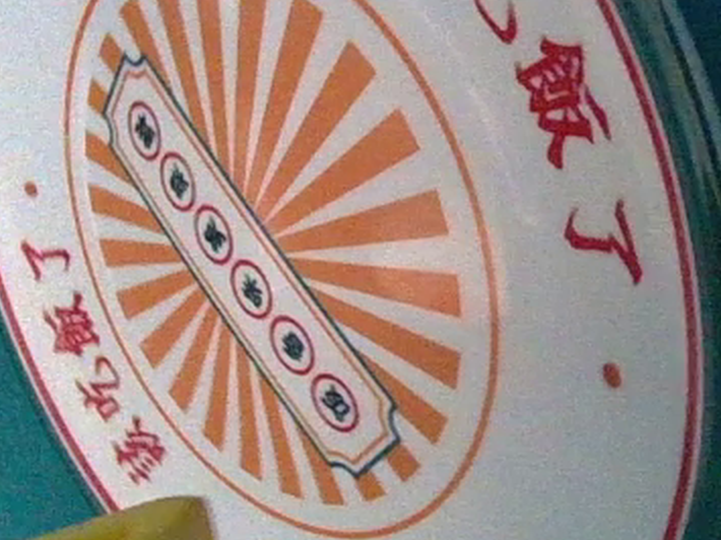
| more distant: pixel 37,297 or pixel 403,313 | Pixel 37,297 |
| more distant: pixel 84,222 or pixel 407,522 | Pixel 84,222 |
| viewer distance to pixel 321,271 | 13.2 cm |
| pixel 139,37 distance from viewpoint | 14.4 cm |
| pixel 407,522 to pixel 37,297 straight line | 10.5 cm |
